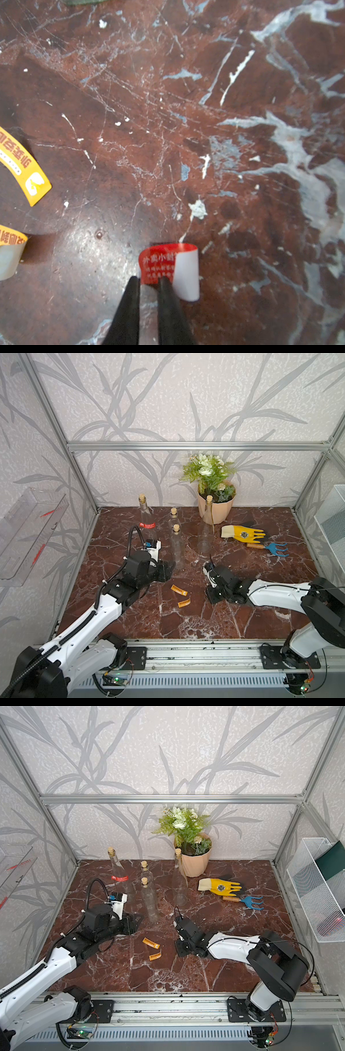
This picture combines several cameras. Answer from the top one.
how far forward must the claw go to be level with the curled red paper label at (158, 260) About 1.2 cm.
